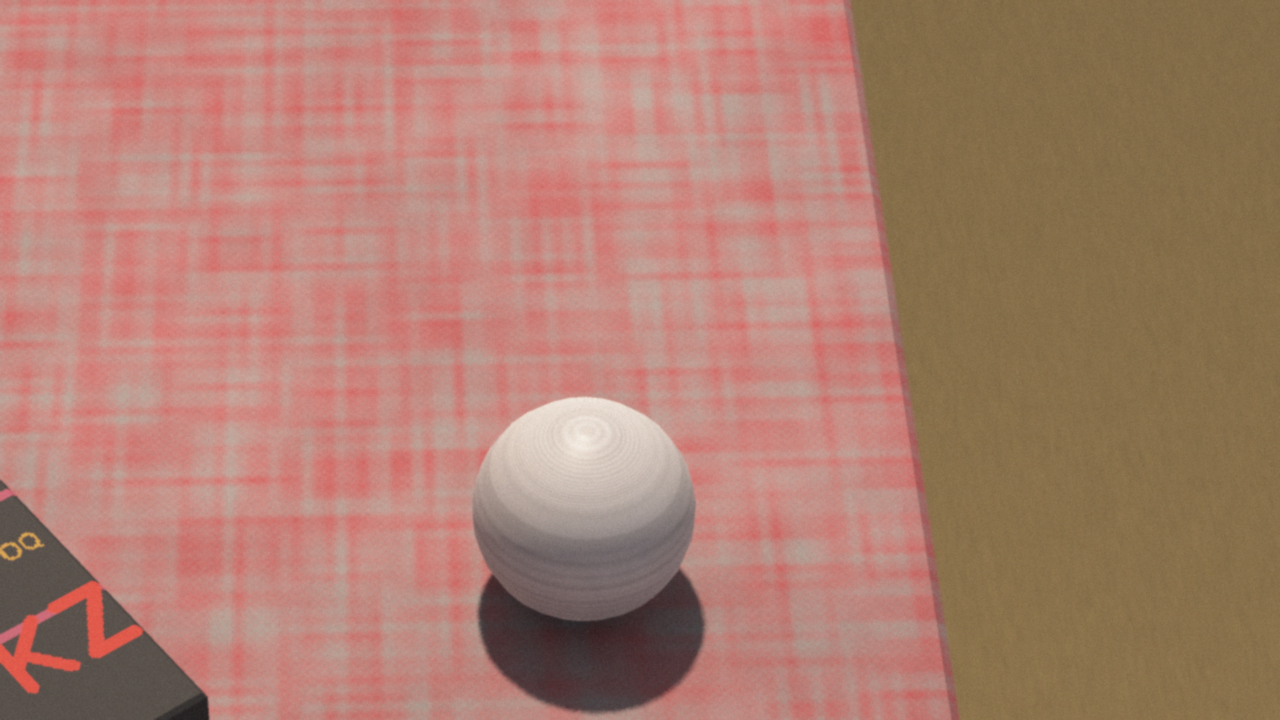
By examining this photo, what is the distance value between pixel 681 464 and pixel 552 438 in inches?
1.05

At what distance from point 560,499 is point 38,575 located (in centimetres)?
11.5

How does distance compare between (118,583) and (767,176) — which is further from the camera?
(767,176)

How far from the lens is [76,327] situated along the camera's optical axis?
806 mm

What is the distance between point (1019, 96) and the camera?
1.827 meters

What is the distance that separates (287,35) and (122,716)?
0.918 ft

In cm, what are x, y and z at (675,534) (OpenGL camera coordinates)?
(0.7, -3.3, -73.3)

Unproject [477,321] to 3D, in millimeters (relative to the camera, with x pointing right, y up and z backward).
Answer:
(-34, 8, -811)

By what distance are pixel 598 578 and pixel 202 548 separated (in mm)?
86

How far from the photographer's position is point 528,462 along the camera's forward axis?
728mm

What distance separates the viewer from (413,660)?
2.442 feet

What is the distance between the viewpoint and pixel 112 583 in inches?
29.75

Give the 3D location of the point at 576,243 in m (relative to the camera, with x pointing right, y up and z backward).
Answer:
(-0.014, 0.025, -0.829)

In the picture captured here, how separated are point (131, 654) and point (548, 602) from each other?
118 mm

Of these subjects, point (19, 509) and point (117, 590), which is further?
point (117, 590)

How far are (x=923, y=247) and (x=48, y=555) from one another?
3.692 feet

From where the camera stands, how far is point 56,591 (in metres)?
0.645

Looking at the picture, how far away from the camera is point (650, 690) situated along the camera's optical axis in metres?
0.741

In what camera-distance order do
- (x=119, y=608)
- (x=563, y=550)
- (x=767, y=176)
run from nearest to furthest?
(x=119, y=608) → (x=563, y=550) → (x=767, y=176)

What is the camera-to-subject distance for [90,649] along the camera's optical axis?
63.7cm

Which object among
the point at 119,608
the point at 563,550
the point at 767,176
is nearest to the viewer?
the point at 119,608

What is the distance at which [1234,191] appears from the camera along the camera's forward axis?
1.784 meters

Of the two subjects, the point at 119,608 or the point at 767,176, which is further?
the point at 767,176
